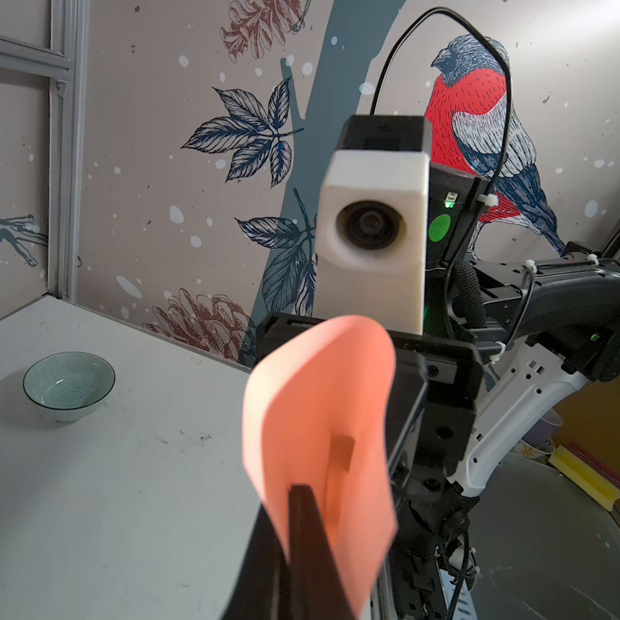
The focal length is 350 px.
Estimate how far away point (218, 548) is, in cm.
43.7
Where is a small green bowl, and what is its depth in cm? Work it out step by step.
Pixel: (68, 380)
Edge pixels: (43, 358), (94, 404)
Apparent span = sqrt((94 - 43)^2 + (404 - 358)^2) = 69 px
Real span: about 9.9 cm
Depth = focal length * real span / apparent span = 350 * 9.9 / 69 = 50.2 cm
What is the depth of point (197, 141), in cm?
64.6
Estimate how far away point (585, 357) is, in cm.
38.2
